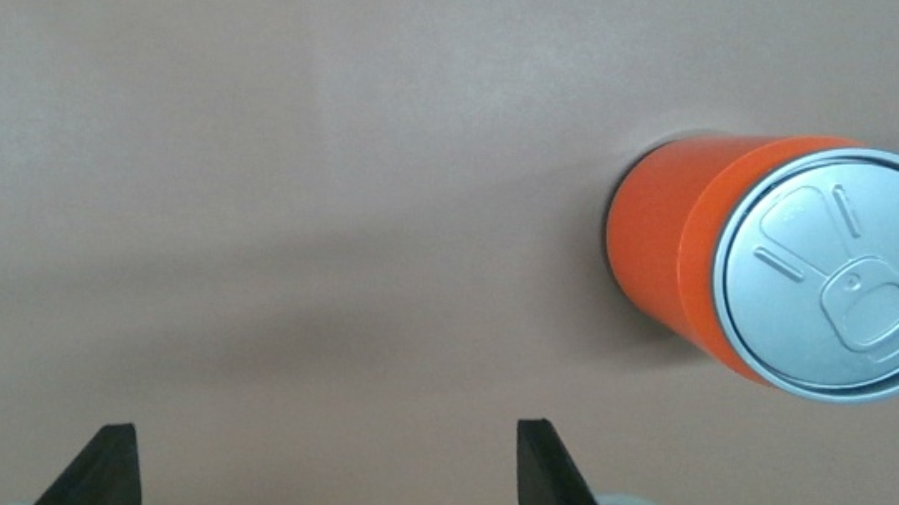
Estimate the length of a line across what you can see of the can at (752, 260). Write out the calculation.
Real span ≈ 16.9 cm
Opposite edges: (752, 137), (752, 379)
Apparent span = 379 - 137 = 242 px
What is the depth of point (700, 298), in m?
0.43
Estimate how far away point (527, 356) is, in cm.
63.0
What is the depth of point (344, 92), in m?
0.61
